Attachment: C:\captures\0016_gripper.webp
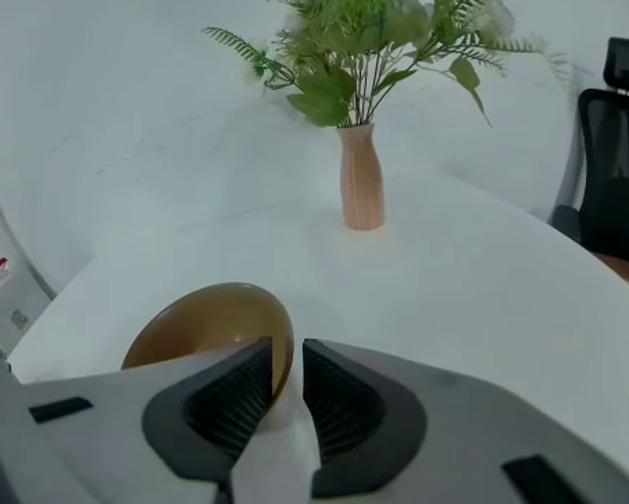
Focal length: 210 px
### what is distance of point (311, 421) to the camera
Approximately 11.5cm.

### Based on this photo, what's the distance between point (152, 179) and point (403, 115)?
Approximately 52.7cm.

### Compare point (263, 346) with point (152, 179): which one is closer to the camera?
Point (263, 346).

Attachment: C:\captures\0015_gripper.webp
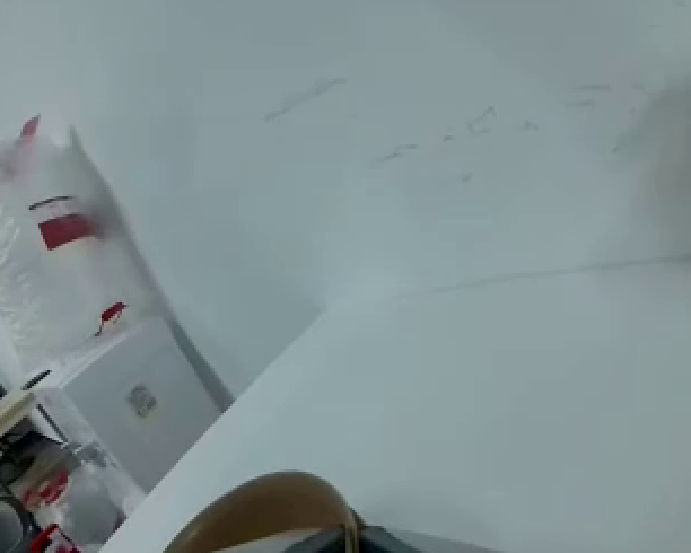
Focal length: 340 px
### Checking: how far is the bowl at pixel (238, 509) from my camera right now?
Approximately 12.8cm.

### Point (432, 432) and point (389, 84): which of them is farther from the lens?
Point (389, 84).

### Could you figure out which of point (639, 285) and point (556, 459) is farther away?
Point (639, 285).

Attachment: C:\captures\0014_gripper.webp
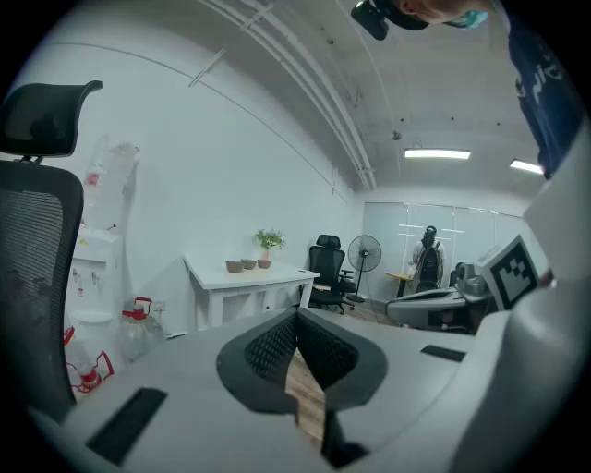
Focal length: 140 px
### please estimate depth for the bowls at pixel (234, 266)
Approximately 71.9cm.

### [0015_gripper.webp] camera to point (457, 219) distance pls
Approximately 44.0cm.

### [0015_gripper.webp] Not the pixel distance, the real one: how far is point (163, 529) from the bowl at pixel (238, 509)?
Approximately 15.3cm.

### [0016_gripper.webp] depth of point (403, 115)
Approximately 35.5cm.

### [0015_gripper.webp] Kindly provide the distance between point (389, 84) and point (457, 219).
Approximately 18.8cm.

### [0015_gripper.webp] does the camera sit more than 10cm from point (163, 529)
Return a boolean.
True

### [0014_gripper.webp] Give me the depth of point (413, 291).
Approximately 168.8cm.

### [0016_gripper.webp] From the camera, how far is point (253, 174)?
Approximately 37.9cm.

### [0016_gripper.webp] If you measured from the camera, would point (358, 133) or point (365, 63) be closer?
Point (365, 63).

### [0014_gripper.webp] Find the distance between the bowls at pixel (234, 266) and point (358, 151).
Approximately 299.1cm.

